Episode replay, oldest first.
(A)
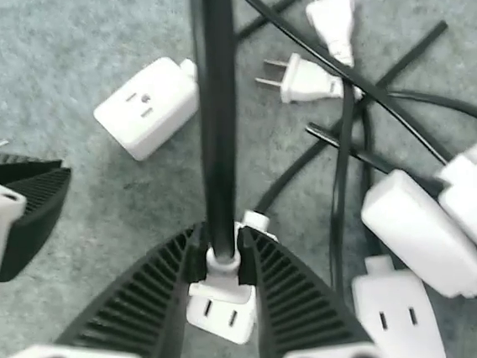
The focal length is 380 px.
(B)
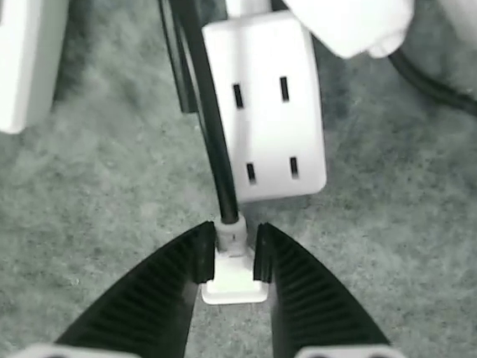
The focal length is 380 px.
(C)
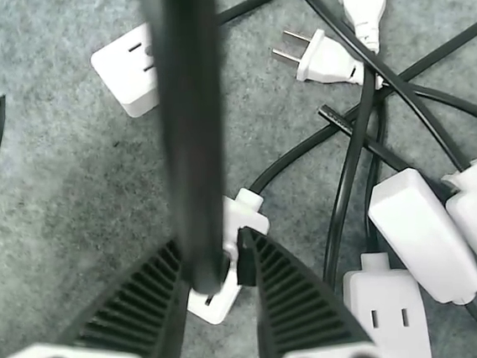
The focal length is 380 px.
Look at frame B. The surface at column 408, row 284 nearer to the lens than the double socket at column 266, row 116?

Nope

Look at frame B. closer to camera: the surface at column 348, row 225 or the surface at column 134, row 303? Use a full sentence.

The nearer to the camera, of the surface at column 348, row 225 and the surface at column 134, row 303, is the surface at column 134, row 303.

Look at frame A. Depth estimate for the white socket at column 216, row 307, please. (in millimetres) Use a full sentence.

The white socket at column 216, row 307 is at a depth of 168 millimetres.

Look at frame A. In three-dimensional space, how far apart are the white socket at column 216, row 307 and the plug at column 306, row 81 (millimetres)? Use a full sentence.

From the white socket at column 216, row 307 to the plug at column 306, row 81 it is 115 millimetres.

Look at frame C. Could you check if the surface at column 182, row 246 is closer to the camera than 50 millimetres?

Nope

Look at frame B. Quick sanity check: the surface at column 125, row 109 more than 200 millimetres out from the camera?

Nope

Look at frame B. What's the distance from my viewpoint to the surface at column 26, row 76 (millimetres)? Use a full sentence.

In camera coordinates, the surface at column 26, row 76 has a depth of 98 millimetres.

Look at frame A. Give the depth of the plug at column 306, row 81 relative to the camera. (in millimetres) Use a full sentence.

Looking through the camera, the plug at column 306, row 81 is about 186 millimetres away.

